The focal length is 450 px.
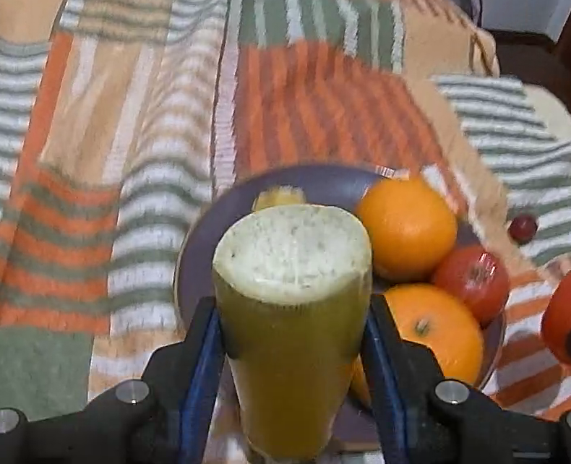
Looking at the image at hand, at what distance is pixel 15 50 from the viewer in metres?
0.35

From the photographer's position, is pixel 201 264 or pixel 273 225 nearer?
pixel 273 225

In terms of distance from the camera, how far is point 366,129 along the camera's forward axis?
0.36 metres

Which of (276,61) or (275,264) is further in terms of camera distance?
(276,61)

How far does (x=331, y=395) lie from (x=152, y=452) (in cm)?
6.5

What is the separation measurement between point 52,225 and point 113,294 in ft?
0.23

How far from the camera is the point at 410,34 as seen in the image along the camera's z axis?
49.5 cm

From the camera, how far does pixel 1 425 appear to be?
0.216 feet

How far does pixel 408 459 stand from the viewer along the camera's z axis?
0.07 m

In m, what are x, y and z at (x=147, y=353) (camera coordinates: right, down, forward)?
(-0.072, 0.065, 0.220)

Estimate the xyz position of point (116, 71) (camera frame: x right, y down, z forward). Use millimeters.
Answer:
(-156, -144, 367)

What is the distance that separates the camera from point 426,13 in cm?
52.9

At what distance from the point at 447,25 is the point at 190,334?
0.57 metres

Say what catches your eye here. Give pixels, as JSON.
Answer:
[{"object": "patchwork bedspread", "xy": [149, 105]}]

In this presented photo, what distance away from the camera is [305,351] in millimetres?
106

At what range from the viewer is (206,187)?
310 mm

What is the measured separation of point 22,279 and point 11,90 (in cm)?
20.1

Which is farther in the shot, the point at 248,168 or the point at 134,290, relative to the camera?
the point at 248,168
